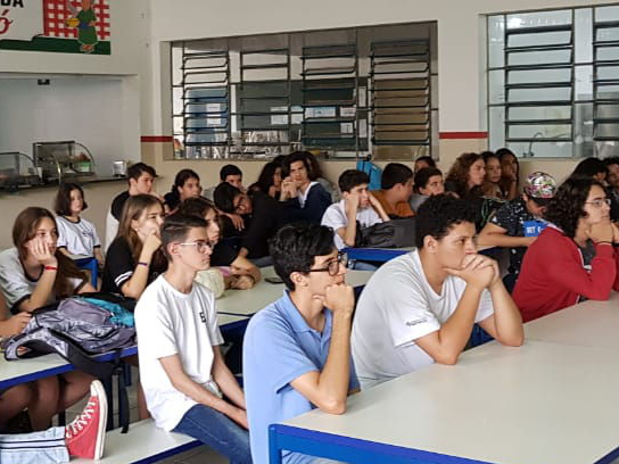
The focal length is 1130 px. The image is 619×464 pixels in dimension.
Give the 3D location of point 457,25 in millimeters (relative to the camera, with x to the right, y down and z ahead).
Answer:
(1109, -1551, 8539)

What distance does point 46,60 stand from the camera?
29.5 feet

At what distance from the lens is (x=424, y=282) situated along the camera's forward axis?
335cm

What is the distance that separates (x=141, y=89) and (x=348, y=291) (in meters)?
7.65

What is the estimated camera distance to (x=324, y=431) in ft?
8.11

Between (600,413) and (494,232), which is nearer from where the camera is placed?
(600,413)

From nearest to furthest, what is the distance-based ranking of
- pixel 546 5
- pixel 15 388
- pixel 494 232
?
pixel 15 388
pixel 494 232
pixel 546 5

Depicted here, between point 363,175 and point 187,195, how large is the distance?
134 centimetres

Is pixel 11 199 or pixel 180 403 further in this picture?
pixel 11 199

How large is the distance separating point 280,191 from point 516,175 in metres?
1.80

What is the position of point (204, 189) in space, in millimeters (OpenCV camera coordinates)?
(-914, -370, 9743)

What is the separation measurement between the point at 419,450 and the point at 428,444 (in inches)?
1.8

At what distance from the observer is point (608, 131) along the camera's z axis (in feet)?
26.8

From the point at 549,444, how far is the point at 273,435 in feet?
1.94

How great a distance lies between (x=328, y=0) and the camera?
29.8 feet

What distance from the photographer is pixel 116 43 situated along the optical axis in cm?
971

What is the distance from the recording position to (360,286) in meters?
4.96

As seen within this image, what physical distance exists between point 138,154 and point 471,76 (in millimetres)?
3215

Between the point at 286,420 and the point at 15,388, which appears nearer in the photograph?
the point at 286,420

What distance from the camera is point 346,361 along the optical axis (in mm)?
2627

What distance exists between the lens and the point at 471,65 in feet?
27.9

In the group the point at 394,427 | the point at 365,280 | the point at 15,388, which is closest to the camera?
the point at 394,427

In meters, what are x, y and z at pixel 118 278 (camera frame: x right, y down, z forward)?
(-0.77, 0.19, 4.52)
